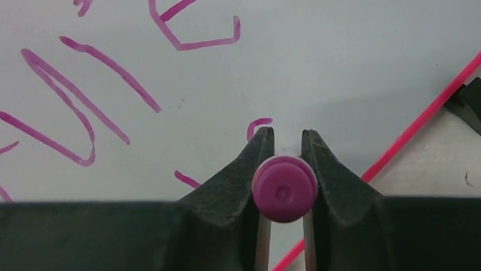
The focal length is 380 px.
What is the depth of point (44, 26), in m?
0.141
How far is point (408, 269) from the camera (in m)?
0.030
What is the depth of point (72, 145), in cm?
15.6
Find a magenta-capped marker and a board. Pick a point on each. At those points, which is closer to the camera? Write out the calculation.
Magenta-capped marker: at (283, 184), depth ≈ 8.5 cm
Board: at (165, 14), depth ≈ 15.0 cm
Comparison: 8.5 < 15.0
Closer: magenta-capped marker
